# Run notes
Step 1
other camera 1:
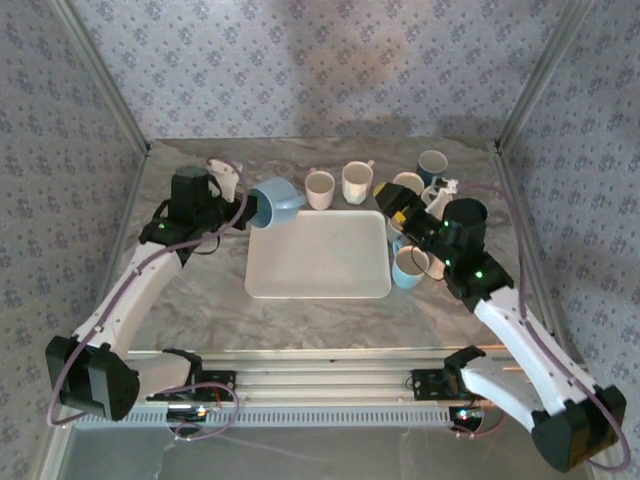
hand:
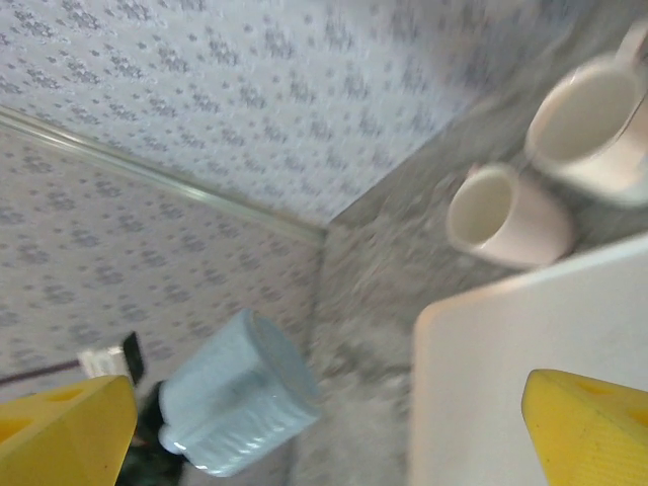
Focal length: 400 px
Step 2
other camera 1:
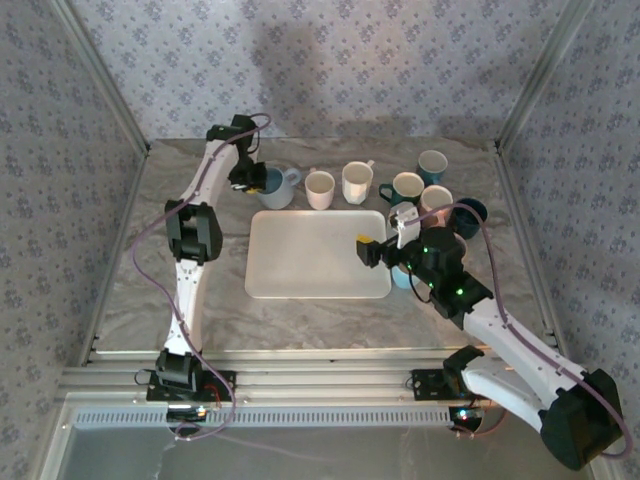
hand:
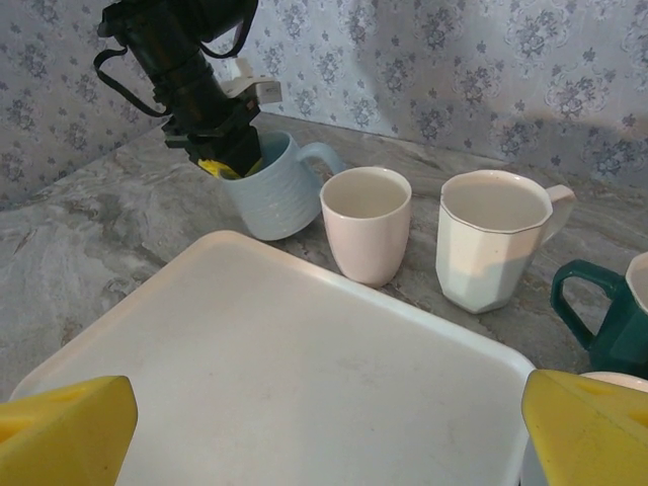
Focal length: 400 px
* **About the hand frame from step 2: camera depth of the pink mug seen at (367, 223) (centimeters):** 32.6
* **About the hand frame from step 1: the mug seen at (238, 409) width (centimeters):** 10.7
